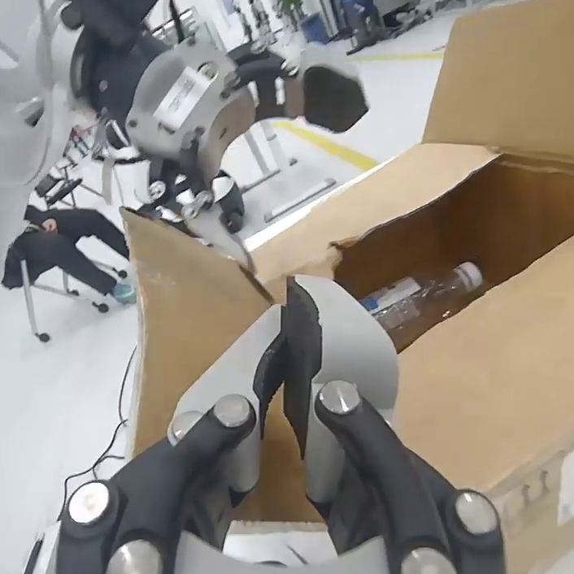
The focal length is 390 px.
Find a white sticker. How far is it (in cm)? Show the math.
Pixel: (184, 94)
Edge pixels: (164, 123), (199, 73)
Size in pixels = √((199 - 164)² + (123 - 73)²) = 61 px
Actual size ≈ 3.6 cm
Distance from the camera = focal length · actual size / size in pixels = 390 · 3.6 / 61 = 23.0 cm
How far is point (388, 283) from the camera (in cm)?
44.0
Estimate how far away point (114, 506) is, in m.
0.068
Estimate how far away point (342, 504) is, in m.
0.087
